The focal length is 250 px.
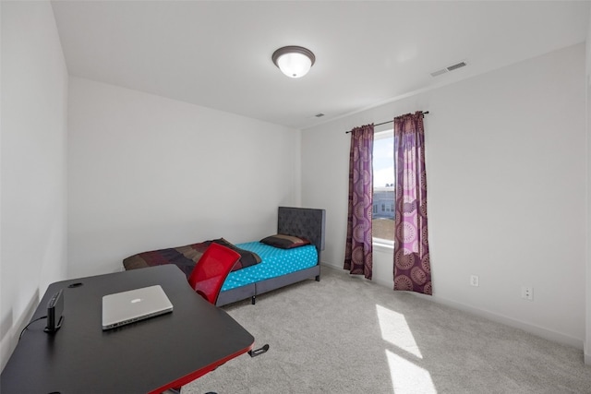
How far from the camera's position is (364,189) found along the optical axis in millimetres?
3689

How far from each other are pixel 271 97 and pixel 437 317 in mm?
3308

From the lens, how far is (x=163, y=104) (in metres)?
3.38

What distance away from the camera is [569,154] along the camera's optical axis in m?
2.15

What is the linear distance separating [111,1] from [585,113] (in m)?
3.76

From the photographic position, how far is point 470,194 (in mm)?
2721

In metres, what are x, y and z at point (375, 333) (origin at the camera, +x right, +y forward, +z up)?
(0.75, 2.32, -1.29)

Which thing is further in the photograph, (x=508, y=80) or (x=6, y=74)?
(x=508, y=80)

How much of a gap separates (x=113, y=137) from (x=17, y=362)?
114 inches

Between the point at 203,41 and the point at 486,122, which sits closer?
the point at 203,41

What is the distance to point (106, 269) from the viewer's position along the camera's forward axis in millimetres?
2992

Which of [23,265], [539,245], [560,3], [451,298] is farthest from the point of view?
[451,298]

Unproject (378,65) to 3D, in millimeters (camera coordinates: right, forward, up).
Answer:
(850, 2525, 1348)

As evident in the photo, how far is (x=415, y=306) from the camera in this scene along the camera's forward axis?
286 cm

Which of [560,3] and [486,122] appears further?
[486,122]

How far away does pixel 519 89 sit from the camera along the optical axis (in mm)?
2408

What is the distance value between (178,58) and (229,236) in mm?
2594

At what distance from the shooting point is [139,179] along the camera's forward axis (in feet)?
10.6

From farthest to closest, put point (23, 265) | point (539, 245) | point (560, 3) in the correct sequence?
point (539, 245), point (560, 3), point (23, 265)

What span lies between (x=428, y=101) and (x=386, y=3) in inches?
66.9

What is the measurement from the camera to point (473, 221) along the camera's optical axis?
2.71 metres

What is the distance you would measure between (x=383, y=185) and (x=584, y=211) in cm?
199

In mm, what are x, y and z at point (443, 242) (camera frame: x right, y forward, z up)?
(1770, 2934, -540)
